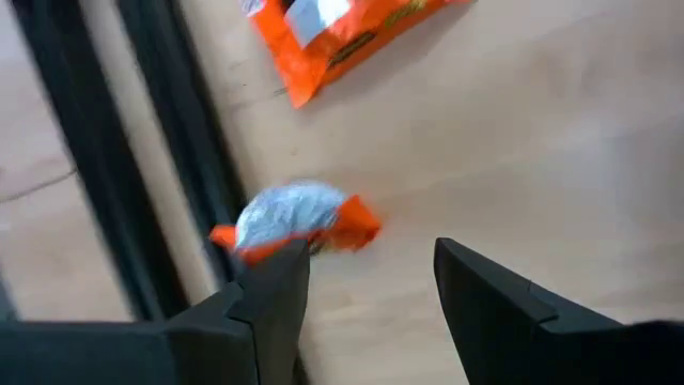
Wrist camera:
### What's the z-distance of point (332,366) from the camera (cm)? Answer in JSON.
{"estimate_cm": 17.2}

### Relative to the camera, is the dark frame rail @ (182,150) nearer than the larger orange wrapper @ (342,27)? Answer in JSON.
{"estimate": false}

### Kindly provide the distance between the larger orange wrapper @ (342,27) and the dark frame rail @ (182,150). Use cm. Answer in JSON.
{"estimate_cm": 9.0}

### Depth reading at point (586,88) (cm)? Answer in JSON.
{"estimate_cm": 12.8}

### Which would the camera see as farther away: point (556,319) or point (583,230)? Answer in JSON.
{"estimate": "point (583,230)"}

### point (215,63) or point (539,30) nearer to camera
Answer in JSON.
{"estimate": "point (539,30)"}

